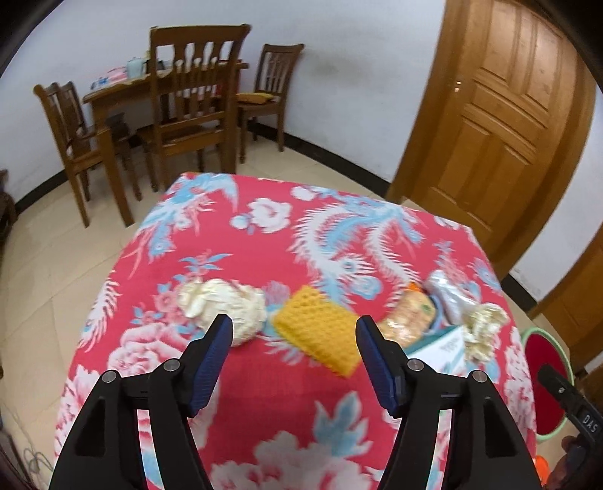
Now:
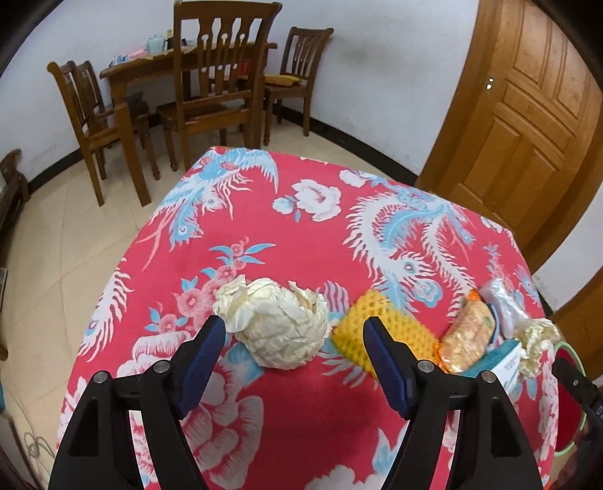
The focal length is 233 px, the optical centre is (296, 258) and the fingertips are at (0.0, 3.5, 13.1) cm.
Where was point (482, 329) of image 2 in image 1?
[418, 316]
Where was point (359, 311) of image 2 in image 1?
[293, 302]
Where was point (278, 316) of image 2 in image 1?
[220, 303]
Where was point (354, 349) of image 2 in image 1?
[290, 333]
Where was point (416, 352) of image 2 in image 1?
[346, 335]
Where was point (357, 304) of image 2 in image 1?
[293, 297]
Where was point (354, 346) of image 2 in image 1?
[290, 331]
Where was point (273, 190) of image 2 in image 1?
[232, 209]
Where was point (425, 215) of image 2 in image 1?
[371, 220]
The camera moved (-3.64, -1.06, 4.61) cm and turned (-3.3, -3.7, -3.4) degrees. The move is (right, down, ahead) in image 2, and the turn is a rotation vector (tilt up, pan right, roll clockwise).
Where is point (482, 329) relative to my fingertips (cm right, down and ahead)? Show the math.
In image 1: (418, 316)
Lens distortion: too large to triangulate
Depth by eye ≈ 15.4 cm
Right of the camera ≈ 16.8 cm
Down from the camera ≈ 6.4 cm
Offset = (right, down, depth) - fingertips = (16.8, 6.4, 15.4) - (0.0, 3.5, 13.1) = (16.8, 2.9, 2.3) cm
Is that point where the fingertips would close? no
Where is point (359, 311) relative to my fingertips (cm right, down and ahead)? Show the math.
In image 1: (293, 302)
Lens distortion: small
Corrected for the turn = (293, 302) rotated by (3.3, 3.7, 3.4) degrees = (306, 288)
Disparity in x = 306 - 359 = -53 px
Pixels from centre = 306 - 296 = 10 px
Depth = (focal length · move right - pixels from centre · move ahead) / disparity = (233 · (-3.64) - 10 · 4.61) / (-53) = (-848.12 - 46.1) / (-53) = -894.22 / (-53) = 16.9 cm
Right of the camera ≈ 4.8 cm
Down from the camera ≈ 4.0 cm
Offset = (right, down, depth) - fingertips = (4.8, 4.0, 16.9) - (0.0, 3.5, 13.1) = (4.8, 0.5, 3.8) cm
Is that point where the fingertips would close? no
